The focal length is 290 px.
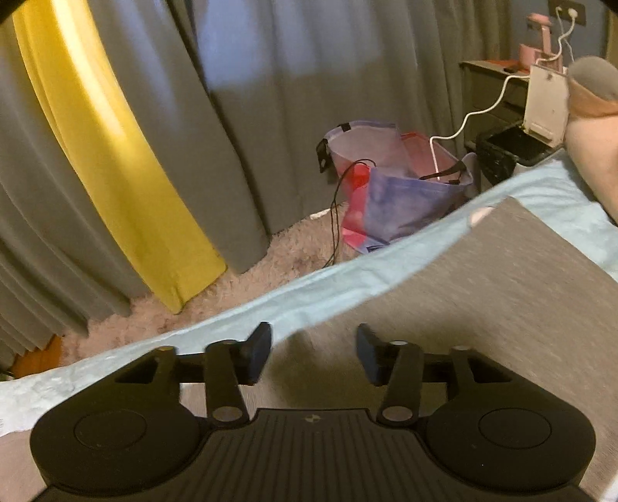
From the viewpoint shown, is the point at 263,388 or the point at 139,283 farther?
the point at 139,283

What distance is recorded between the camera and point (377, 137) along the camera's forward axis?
76.4 cm

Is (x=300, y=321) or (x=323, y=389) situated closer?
(x=323, y=389)

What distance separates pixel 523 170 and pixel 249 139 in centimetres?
68.1

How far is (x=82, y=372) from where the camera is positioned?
22.4 centimetres

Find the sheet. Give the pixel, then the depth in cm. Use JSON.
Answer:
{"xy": [270, 301], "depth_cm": 24.2}

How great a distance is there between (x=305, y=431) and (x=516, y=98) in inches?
37.65

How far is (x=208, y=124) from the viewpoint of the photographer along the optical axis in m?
0.623

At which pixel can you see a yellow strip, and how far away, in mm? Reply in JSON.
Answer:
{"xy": [116, 174], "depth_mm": 619}

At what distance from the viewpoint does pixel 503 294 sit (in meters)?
0.167

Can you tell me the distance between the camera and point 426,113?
85.7 centimetres

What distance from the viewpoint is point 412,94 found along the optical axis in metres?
0.799

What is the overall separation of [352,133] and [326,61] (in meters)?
0.233

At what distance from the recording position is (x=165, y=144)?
60.9cm

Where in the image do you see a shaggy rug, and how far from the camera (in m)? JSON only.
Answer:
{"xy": [239, 281], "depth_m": 0.939}

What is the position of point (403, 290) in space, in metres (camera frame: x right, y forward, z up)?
(0.065, 0.202, -0.020)

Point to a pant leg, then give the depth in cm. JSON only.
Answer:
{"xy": [483, 308], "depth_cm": 16.6}

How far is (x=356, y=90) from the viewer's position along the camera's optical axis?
2.506 feet

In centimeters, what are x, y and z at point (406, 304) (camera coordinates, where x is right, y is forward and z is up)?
(6.4, 19.1, -2.9)

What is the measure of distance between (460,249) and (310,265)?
2.333ft
